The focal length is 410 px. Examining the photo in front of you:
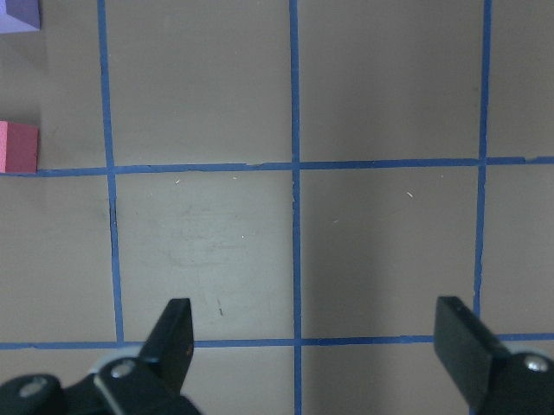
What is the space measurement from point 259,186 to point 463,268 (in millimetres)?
289

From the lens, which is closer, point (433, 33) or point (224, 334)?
point (433, 33)

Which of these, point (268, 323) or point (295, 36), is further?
point (268, 323)

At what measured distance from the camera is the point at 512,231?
0.527 m

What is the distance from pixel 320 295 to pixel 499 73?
14.29 inches

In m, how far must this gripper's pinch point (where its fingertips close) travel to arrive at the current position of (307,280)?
0.382

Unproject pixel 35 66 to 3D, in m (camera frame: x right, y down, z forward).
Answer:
(-0.315, -0.178, 0.509)

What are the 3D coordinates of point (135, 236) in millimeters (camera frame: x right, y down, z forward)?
(-195, 40, 531)

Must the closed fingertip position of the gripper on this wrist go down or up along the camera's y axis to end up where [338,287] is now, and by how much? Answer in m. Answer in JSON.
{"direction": "down", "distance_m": 0.069}

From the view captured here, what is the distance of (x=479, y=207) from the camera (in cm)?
52.3

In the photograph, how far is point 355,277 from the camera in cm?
53.5

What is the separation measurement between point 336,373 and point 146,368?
19.64 inches

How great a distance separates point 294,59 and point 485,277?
376mm

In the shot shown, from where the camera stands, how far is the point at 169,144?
20.40 inches

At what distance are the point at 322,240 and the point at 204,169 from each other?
7.04 inches

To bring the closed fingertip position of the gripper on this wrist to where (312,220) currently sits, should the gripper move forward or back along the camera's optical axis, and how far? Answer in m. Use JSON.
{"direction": "forward", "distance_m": 0.368}

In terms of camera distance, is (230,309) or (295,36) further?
(230,309)

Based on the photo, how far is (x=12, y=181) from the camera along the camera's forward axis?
0.524m

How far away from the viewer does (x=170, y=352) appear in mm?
114

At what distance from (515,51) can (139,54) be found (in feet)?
1.541

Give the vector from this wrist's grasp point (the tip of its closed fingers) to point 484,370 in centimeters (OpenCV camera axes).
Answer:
(4.3, 0.6, -5.0)

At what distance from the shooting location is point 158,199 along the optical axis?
1.725ft

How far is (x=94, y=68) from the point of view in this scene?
0.509 metres

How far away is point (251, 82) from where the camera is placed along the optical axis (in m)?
0.509

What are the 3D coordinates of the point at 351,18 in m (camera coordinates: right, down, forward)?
(0.084, -0.233, 0.500)
